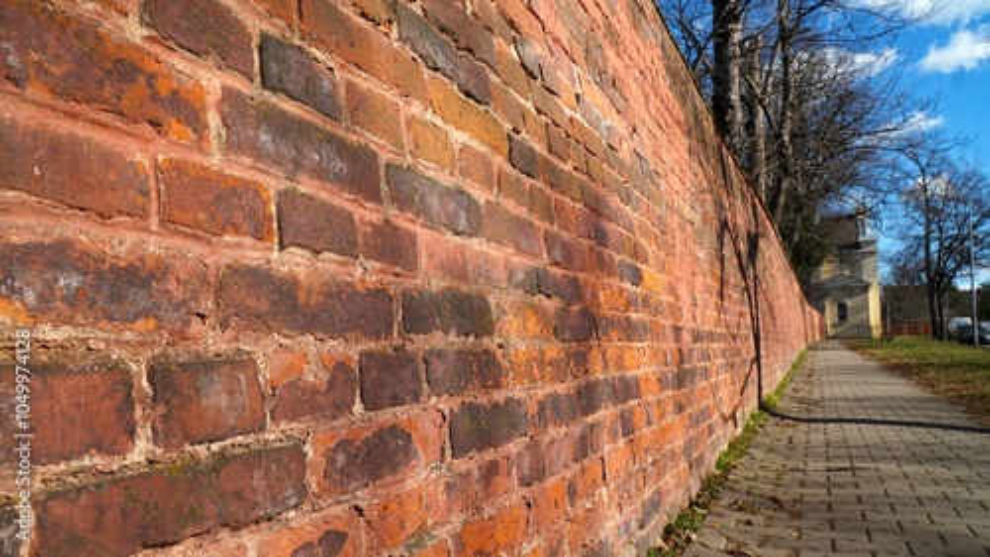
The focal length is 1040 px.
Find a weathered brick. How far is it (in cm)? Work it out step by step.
Pixel: (303, 304)
Edges: (220, 294), (393, 316)
Span in pixels = √((393 − 220)² + (316 − 294)²) = 174 px
True span ≈ 18.0 cm
Distance = focal length × true span ÷ span in pixels = 1040 × 18.0 ÷ 174 = 107.6 cm
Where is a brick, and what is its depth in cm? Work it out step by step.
Pixel: (171, 504)
Edges: (34, 534), (303, 474)
Span in pixels = √((303 − 34)² + (534 − 474)²) = 276 px
True span ≈ 25.3 cm
Distance = focal length × true span ÷ span in pixels = 1040 × 25.3 ÷ 276 = 95.3 cm
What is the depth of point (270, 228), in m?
1.06
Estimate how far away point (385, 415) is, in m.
1.17
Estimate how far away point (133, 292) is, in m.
0.95
